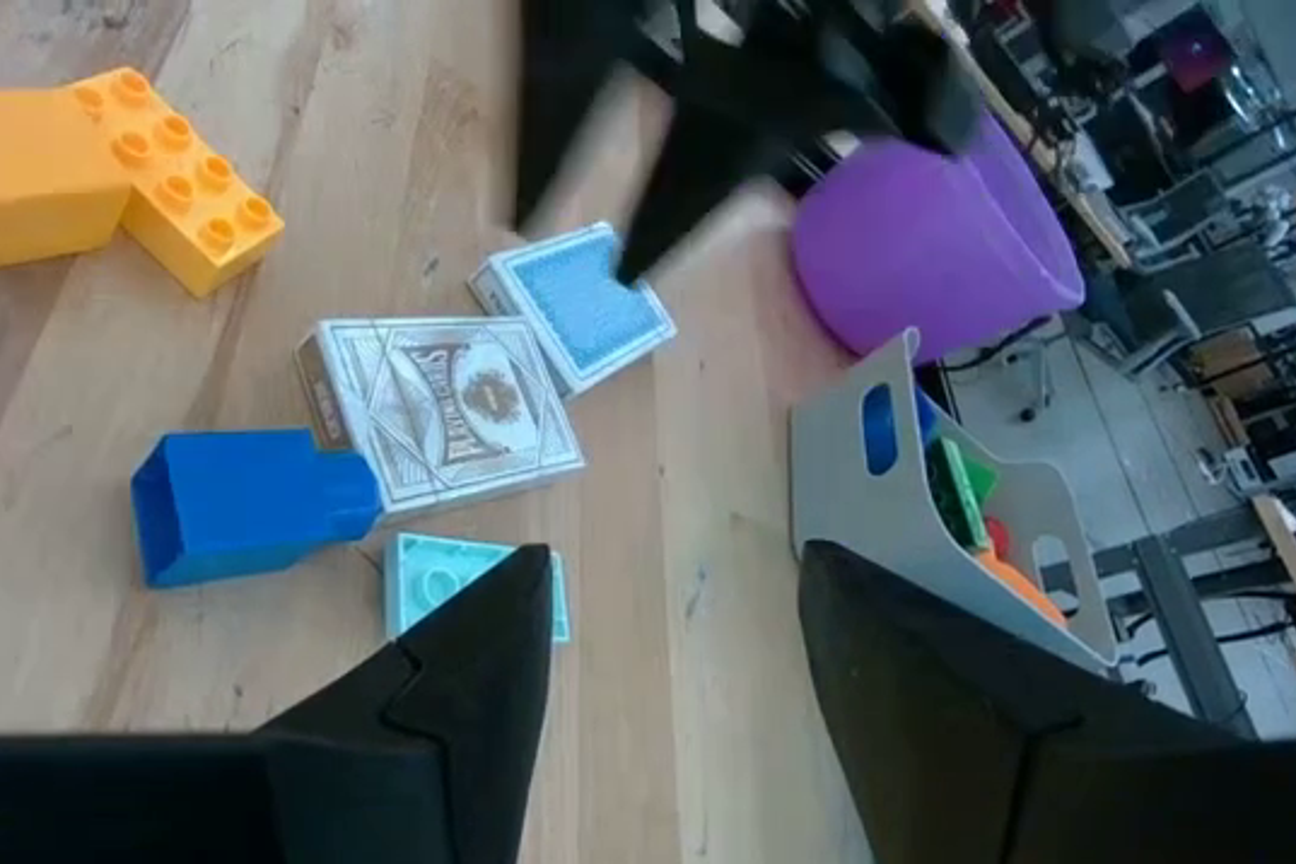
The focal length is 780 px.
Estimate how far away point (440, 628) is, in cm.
7.6
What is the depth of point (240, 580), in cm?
21.5
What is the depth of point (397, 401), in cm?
25.1
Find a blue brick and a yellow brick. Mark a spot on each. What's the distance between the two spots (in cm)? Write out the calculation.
Blue brick: at (247, 498), depth ≈ 19.4 cm
Yellow brick: at (199, 218), depth ≈ 23.0 cm
Gap in the image plane ≈ 8.5 cm
Depth gap = 23.0 - 19.4 = 3.6 cm
Distance = √(gap in the image plane² + depth gap²) = √(8.5² + 3.6²) = 9.2 cm
